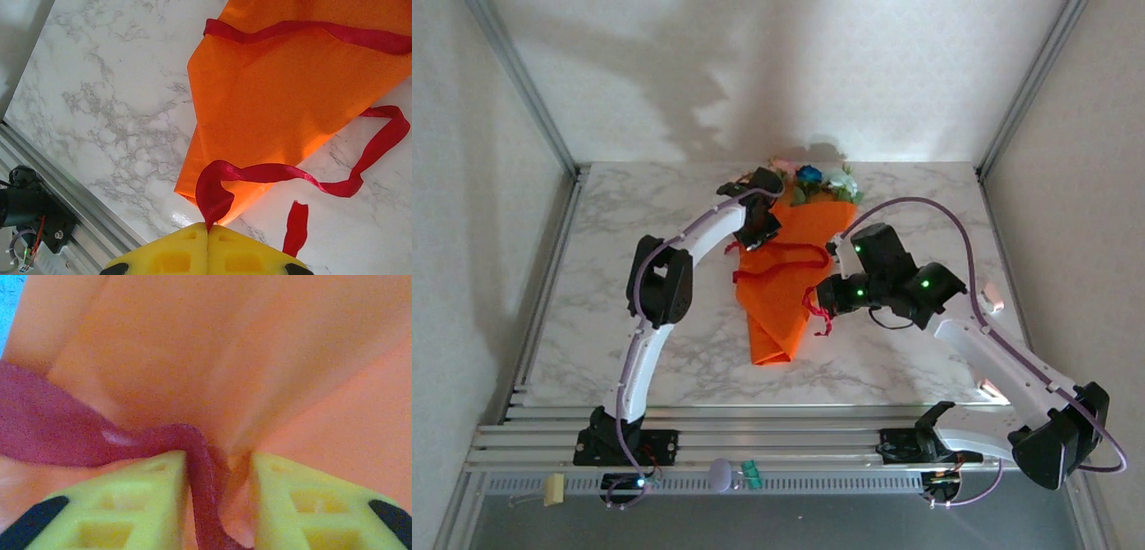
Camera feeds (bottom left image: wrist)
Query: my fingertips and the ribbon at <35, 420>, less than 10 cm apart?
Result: Yes
